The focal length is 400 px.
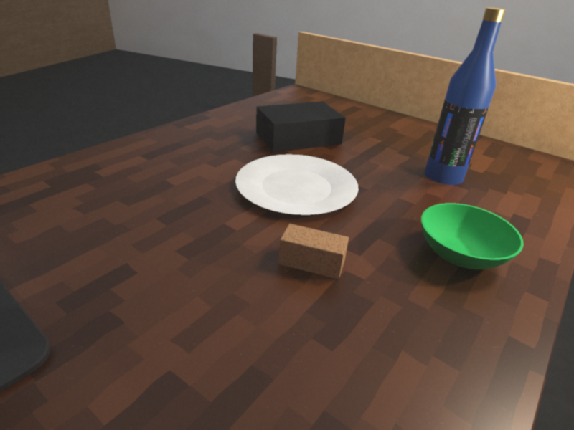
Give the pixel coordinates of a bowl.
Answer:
(470, 236)

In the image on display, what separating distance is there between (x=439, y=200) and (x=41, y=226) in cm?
65.0

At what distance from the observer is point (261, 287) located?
510 mm

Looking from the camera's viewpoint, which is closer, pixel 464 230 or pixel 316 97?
pixel 464 230

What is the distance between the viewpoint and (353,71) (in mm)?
1169

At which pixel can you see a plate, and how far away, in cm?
(296, 184), 73.1 cm

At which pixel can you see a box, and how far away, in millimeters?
(299,125), 838 millimeters

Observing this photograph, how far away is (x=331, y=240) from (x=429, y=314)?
0.151 meters

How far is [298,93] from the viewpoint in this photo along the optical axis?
1.207 m

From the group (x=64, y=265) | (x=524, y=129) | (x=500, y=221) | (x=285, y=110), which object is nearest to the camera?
(x=64, y=265)

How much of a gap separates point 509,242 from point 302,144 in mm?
450

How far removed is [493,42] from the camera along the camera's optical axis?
25.81 inches

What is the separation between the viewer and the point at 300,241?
52.4 centimetres

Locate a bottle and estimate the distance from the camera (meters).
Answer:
(466,106), 0.692 meters

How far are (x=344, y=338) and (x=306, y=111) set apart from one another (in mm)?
572

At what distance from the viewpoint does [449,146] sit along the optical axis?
2.418 ft

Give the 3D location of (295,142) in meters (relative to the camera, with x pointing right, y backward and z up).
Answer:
(0.018, -0.857, 0.154)

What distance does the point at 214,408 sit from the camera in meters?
0.374

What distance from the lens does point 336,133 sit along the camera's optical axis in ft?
2.902

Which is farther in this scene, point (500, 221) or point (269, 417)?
point (500, 221)

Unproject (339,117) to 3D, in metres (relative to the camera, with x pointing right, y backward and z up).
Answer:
(0.114, -0.867, 0.210)
